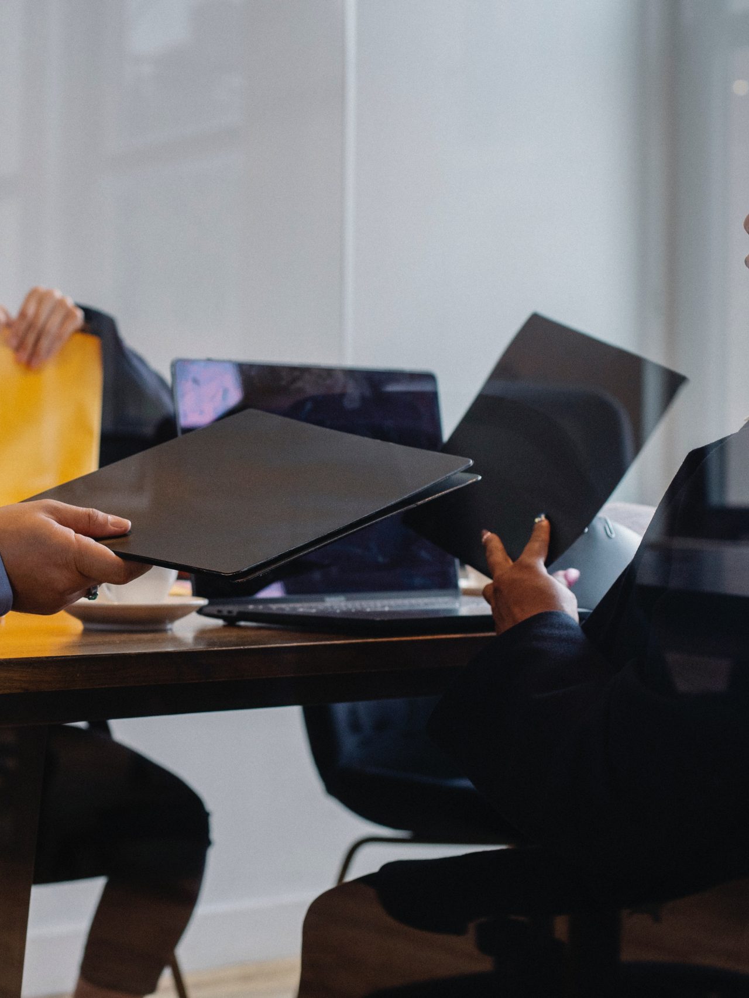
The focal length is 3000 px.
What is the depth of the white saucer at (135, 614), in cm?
323.0
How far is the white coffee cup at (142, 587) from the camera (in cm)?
325.4
